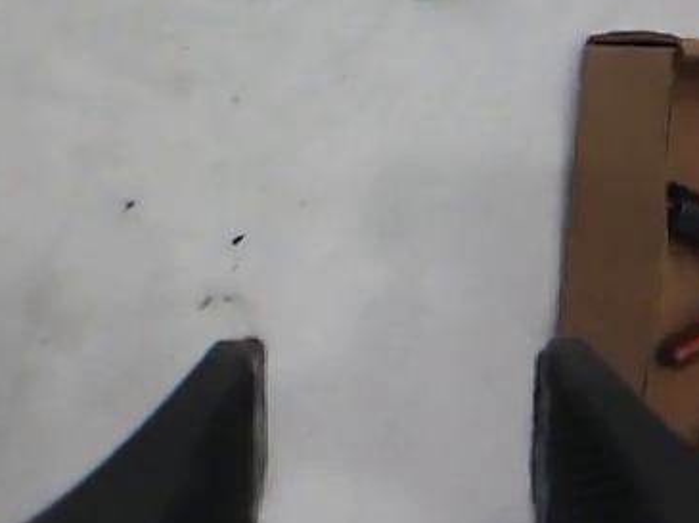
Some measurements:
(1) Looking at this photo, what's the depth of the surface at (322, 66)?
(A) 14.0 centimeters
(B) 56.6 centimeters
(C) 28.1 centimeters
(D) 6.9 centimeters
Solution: (C)
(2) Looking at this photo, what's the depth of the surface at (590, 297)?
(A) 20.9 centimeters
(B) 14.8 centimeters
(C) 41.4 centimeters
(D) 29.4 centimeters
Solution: (D)
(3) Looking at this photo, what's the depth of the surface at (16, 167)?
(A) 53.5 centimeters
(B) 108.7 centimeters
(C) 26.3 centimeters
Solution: (C)
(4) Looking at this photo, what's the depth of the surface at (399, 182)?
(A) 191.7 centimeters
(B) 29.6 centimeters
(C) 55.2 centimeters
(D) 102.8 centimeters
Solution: (B)
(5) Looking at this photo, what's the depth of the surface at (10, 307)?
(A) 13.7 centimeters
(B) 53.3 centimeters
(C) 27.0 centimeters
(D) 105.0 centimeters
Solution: (C)
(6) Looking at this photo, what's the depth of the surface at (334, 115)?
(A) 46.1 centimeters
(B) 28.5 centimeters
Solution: (B)
